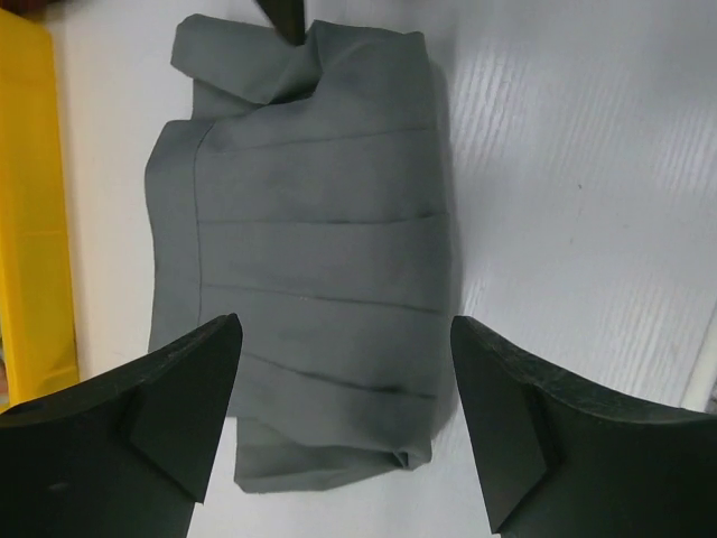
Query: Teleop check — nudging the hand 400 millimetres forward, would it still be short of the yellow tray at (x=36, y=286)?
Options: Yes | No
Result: No
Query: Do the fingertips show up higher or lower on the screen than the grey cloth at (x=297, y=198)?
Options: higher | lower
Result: lower
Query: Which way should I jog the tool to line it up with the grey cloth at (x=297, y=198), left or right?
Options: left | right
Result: left
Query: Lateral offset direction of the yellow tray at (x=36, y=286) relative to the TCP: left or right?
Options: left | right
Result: left
